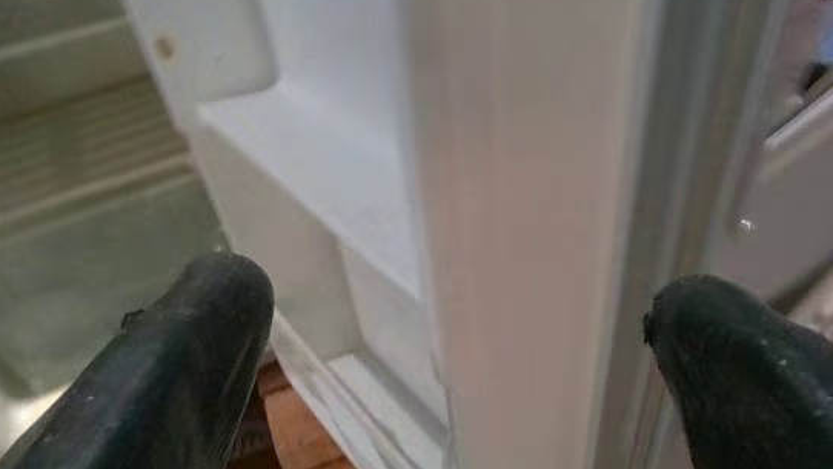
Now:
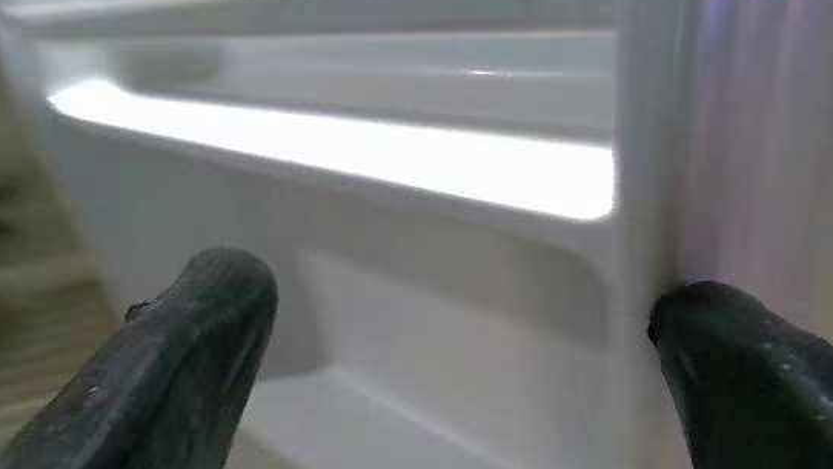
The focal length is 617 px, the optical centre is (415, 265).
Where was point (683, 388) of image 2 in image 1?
on the gripper
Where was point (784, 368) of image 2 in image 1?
on the gripper
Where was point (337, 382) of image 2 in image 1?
[363, 68]
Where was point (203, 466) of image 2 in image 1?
on the gripper
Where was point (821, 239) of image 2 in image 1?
out of view
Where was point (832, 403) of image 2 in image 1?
on the gripper
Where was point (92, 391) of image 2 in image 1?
on the gripper
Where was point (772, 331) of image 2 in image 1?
on the gripper
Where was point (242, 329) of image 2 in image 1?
on the gripper
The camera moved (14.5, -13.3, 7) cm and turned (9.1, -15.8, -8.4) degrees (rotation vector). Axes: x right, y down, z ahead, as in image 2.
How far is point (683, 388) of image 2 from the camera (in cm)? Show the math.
Same point in image 1: it moves with the camera, so can't triangulate
Depth by eye ≈ 9.3 cm
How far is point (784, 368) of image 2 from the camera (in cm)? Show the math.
Same point in image 1: it moves with the camera, so can't triangulate
Depth by eye ≈ 7.0 cm
